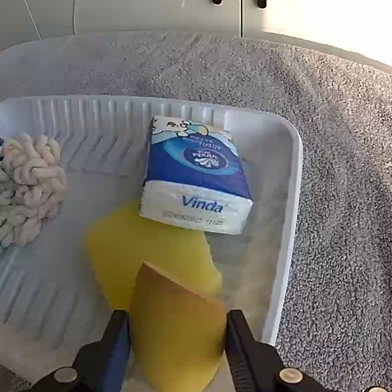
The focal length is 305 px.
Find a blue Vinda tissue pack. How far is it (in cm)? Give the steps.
Position in the image: (197, 175)
Opposite edges: (146, 168), (247, 182)
Span in the image = √((247 − 146)² + (182 − 168)²) = 102 px
Actual span ≈ 5.1 cm
Distance = focal length × actual span ÷ span in the image = 305 × 5.1 ÷ 102 = 15.2 cm
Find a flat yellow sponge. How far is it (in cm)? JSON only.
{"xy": [145, 250], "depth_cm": 15.0}
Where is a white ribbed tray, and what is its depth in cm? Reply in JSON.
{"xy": [289, 205], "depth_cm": 15.1}
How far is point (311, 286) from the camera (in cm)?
16.1
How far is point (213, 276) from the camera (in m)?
0.14
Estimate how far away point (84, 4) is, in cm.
37.4
